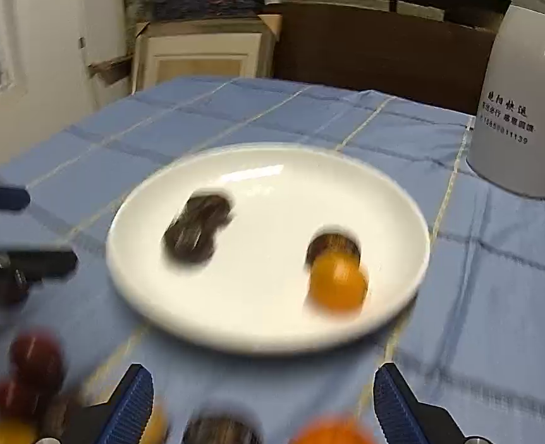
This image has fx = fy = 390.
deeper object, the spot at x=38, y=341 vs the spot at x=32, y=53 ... the spot at x=32, y=53
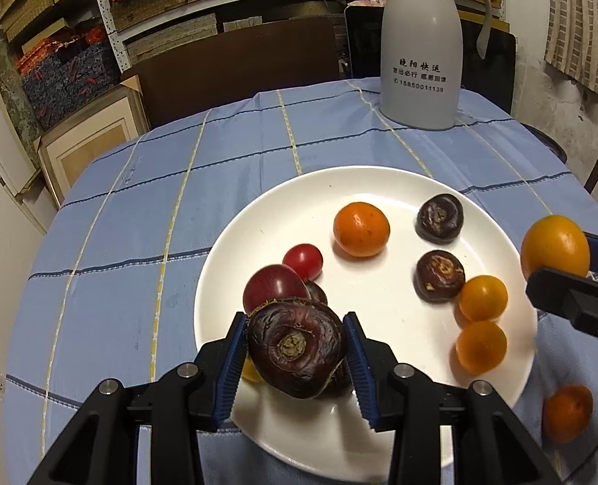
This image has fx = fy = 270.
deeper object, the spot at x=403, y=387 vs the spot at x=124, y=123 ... the spot at x=124, y=123
